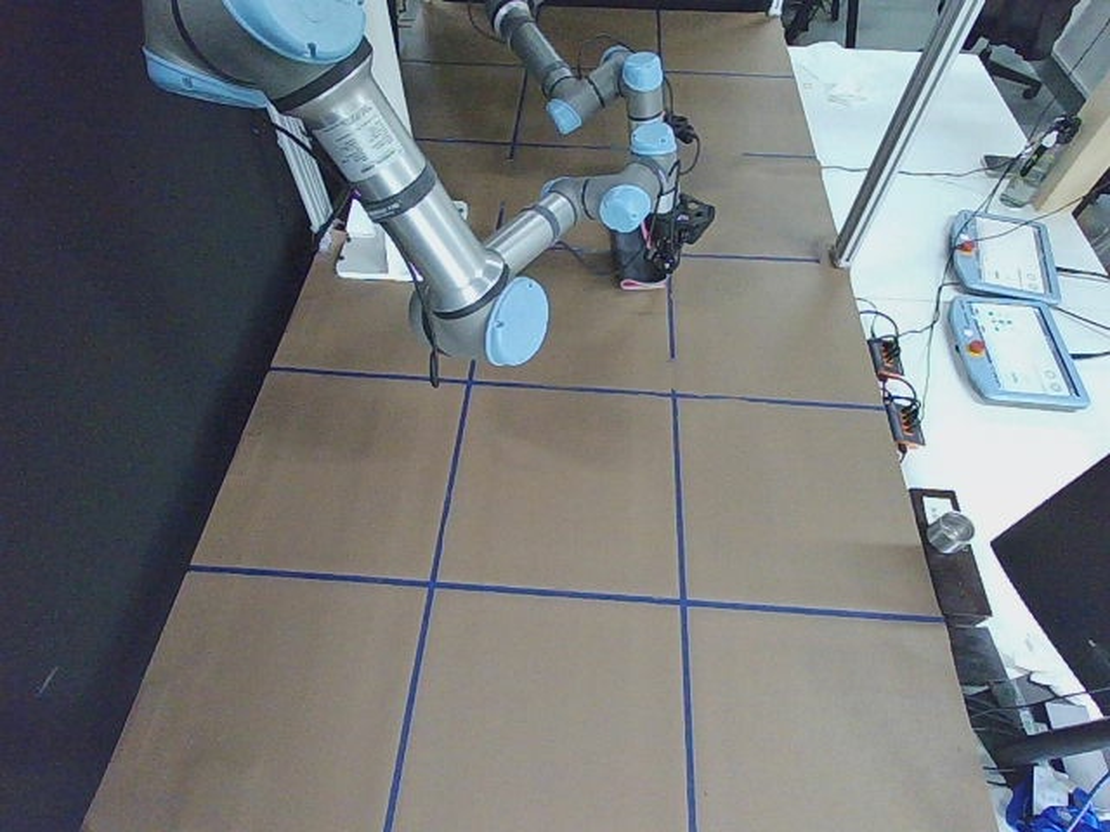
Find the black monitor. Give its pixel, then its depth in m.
(1057, 557), 0.880 m
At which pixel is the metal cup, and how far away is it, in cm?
(946, 534), 108.2 cm
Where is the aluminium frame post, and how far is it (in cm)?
(953, 33), 101.6 cm
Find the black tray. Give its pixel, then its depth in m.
(956, 576), 1.071 m
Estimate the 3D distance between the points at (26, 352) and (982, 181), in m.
2.182
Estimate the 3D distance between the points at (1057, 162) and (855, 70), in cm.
77.6
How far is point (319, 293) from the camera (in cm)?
139.4
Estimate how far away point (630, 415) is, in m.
1.214
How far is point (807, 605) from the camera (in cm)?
100.6
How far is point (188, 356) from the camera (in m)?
1.137
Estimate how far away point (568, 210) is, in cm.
112.2
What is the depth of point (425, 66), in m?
1.954
